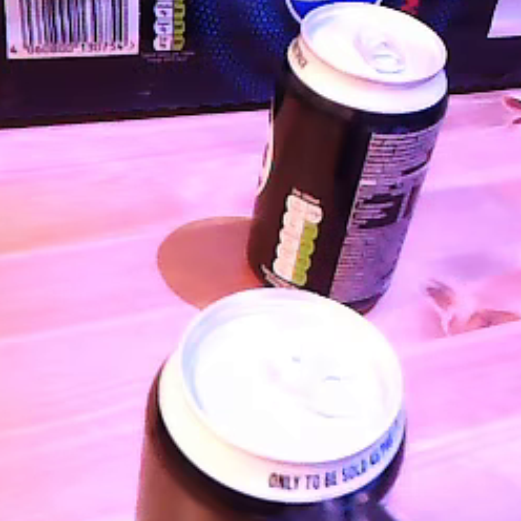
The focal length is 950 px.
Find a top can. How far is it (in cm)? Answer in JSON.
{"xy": [368, 57], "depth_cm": 31.2}
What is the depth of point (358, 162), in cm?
32.3
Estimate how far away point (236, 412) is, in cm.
19.0
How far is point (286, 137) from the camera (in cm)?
33.2
